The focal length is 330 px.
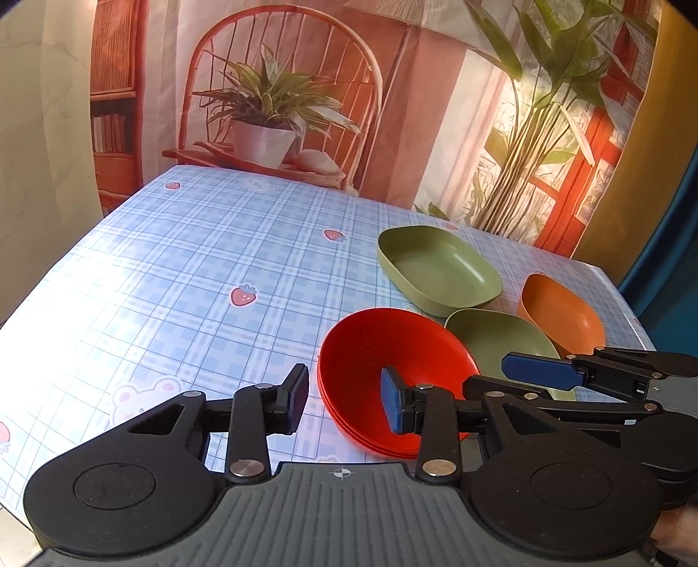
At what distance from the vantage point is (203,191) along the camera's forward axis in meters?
0.444

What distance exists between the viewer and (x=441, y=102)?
497 mm

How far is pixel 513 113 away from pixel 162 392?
66.4cm

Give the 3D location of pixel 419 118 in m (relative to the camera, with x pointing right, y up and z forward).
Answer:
(0.140, 0.318, 0.527)

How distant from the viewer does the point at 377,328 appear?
230 millimetres

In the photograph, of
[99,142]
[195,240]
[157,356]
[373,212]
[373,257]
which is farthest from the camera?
[99,142]

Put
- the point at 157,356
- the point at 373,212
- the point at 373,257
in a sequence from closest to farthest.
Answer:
the point at 157,356 < the point at 373,257 < the point at 373,212

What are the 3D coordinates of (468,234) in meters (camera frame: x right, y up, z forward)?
(0.215, 0.097, 0.523)

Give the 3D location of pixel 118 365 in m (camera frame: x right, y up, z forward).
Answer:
(-0.185, -0.061, 0.219)

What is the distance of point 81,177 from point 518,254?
1.173 metres

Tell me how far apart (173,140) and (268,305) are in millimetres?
575

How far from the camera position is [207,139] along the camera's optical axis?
2.003ft

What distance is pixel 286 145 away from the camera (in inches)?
23.29

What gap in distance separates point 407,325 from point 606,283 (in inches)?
24.04

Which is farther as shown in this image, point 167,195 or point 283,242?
point 167,195

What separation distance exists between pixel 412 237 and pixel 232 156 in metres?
0.439

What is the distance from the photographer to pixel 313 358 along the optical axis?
272 millimetres

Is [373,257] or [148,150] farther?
[148,150]

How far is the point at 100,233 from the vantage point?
1.085ft

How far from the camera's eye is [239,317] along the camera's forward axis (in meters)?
0.288

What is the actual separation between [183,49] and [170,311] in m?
0.584

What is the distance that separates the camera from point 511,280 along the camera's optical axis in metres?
0.439

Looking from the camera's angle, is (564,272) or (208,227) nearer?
(208,227)
